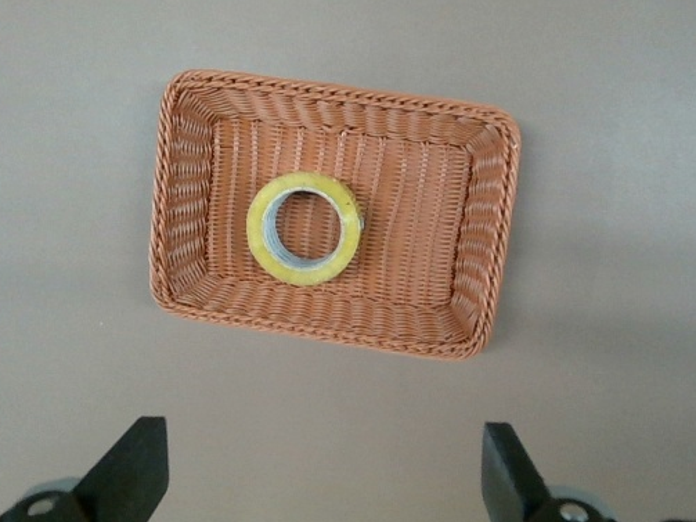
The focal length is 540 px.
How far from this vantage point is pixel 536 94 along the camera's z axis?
53.7 centimetres

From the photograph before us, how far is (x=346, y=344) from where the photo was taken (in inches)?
21.30

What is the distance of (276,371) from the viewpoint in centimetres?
61.3

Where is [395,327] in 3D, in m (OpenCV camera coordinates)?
(0.049, 0.068, 0.554)

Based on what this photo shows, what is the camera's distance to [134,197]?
0.597m

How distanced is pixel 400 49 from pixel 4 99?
439mm

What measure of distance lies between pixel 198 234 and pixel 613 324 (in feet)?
1.501

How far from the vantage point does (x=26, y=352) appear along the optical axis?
2.095 feet

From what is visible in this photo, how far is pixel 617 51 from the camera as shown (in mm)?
523

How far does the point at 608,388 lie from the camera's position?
577 millimetres

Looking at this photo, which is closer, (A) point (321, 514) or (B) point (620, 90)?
(B) point (620, 90)

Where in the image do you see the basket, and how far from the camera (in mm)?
(179,229), 561 mm

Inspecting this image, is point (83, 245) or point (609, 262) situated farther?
point (83, 245)

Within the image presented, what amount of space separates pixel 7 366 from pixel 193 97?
1.304ft

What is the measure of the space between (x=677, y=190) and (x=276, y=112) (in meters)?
0.420

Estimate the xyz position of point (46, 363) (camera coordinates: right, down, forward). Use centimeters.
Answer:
(-35.5, 12.0, 63.8)

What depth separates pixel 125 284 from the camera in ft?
2.015
